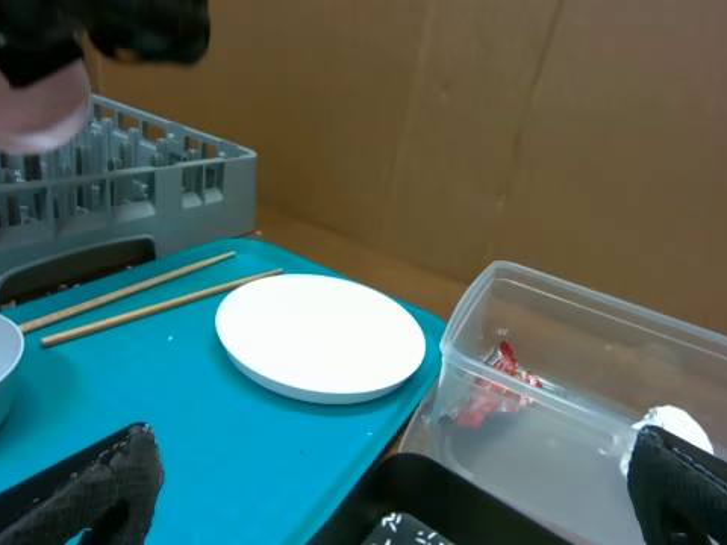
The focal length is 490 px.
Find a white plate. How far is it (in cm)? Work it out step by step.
Location: (321, 338)
Opposite edges: (217, 326), (424, 352)
Size in pixels = sqrt((424 - 217)**2 + (352 - 326)**2) = 209 px
Real size ~ 18.0 cm
Distance = focal length * real size / size in pixels = 490 * 18.0 / 209 = 42.2 cm
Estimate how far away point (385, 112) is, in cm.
63.2
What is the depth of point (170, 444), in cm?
31.4
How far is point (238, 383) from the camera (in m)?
0.379
